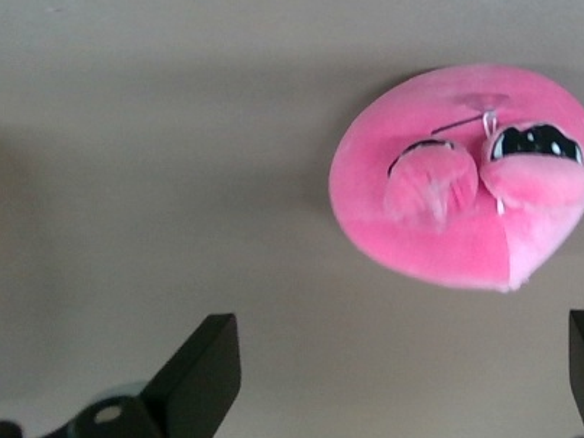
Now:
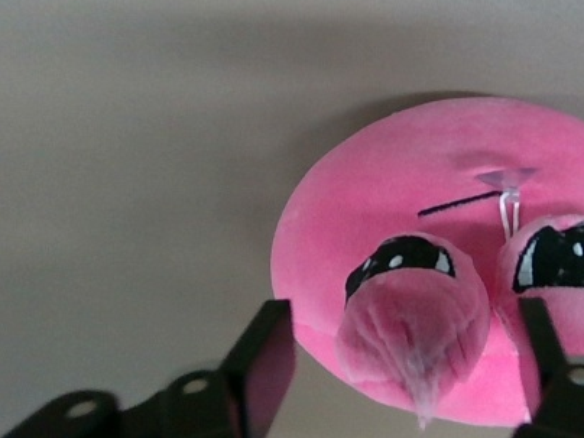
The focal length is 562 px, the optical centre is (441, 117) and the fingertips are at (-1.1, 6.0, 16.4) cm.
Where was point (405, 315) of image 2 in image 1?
[426, 166]
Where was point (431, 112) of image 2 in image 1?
[436, 74]
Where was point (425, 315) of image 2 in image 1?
[437, 164]
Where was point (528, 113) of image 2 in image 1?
[503, 71]
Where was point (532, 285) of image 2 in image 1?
[501, 157]
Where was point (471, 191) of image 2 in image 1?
[465, 116]
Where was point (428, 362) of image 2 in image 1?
[440, 188]
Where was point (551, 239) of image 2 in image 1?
[514, 133]
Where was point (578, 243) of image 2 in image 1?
[531, 133]
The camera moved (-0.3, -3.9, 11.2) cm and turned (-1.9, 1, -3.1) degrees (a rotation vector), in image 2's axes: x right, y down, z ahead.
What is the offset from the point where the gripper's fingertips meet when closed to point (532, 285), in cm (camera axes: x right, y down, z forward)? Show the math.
In image 1: (501, 157)
Lens distortion: small
Corrected for the turn = (501, 157) rotated by (1.9, -1, 3.1) degrees = (489, 141)
Disparity in y = 141 − 285 = -144 px
Pixels from centre = 141 − 117 = 24 px
Depth = (focal length × move down − pixels from centre × move ahead) ÷ disparity = (562 × (-3.9) − 24 × 11.2) ÷ (-144) = (-2191.8 − 268.8) ÷ (-144) = -2460.6 ÷ (-144) = 17.1 cm
Right of the camera = (x − centre x) × depth ÷ focal length = (532 − 441) × 17.1 ÷ 562 = 2.8 cm
Down from the camera = (y − centre y) × depth ÷ focal length = (285 − 117) × 17.1 ÷ 562 = 5.1 cm
Offset = (right, down, depth) − fingertips = (2.8, 5.1, 17.1) − (-1.1, 6.0, 16.4) = (3.9, -0.9, 0.7) cm
Between the fingers? maybe
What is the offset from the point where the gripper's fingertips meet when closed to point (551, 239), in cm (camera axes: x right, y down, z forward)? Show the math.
In image 1: (514, 133)
Lens distortion: small
Corrected for the turn = (514, 133) rotated by (1.9, -1, 3.1) degrees = (504, 118)
Disparity in y = 118 − 239 = -121 px
Pixels from centre = 118 − 117 = 1 px
Depth = (focal length × move down − pixels from centre × move ahead) ÷ disparity = (562 × (-3.9) − 1 × 11.2) ÷ (-121) = (-2191.8 − 11.2) ÷ (-121) = -2203 ÷ (-121) = 18.2 cm
Right of the camera = (x − centre x) × depth ÷ focal length = (551 − 441) × 18.2 ÷ 562 = 3.6 cm
Down from the camera = (y − centre y) × depth ÷ focal length = (239 − 117) × 18.2 ÷ 562 = 4.0 cm
Offset = (right, down, depth) − fingertips = (3.6, 4.0, 18.2) − (-1.1, 6.0, 16.4) = (4.7, -2.0, 1.8) cm
Between the fingers? no
